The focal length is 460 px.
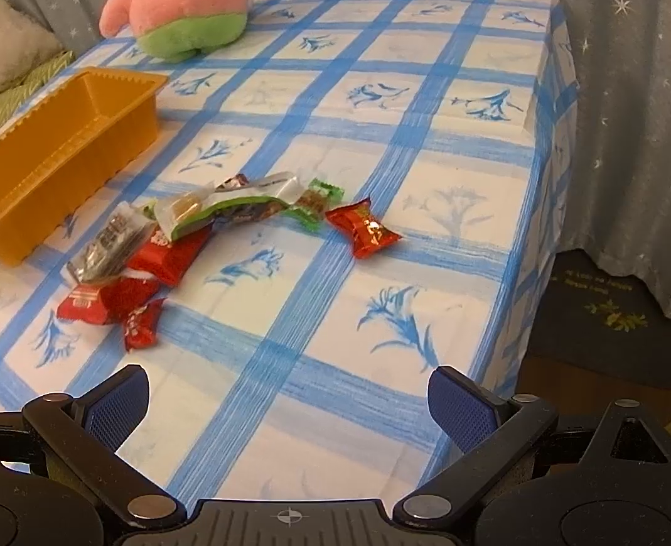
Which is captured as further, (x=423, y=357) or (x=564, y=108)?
(x=564, y=108)

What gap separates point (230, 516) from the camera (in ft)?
0.182

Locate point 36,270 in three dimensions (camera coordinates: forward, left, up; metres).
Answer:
(0.375, 0.277, 0.001)

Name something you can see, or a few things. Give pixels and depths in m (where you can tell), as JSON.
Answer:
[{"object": "empty orange tray", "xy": [52, 176], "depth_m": 0.367}, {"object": "dark mat", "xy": [604, 321], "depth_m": 1.002}, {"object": "clear pouch", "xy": [221, 202]}, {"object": "green candy", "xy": [319, 202], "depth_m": 0.329}, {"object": "lone red candy", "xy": [363, 230], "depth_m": 0.301}, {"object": "grey packet", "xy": [108, 245], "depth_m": 0.334}]

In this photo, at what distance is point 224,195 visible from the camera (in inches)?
12.97

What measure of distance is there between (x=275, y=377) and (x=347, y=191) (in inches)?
6.17

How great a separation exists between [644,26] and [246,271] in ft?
2.488

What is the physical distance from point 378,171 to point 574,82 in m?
0.446

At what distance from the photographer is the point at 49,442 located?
66mm

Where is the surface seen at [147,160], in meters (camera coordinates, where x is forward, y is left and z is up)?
(0.446, 0.192, 0.116)

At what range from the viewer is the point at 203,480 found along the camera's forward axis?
9.06 inches

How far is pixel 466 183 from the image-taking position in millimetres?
332

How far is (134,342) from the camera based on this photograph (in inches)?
11.42

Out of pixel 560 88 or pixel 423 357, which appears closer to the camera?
pixel 423 357

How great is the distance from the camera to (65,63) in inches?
40.98

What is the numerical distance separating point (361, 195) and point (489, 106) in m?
0.148

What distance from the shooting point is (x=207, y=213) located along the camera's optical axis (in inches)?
12.46

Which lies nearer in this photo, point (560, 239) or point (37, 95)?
point (37, 95)
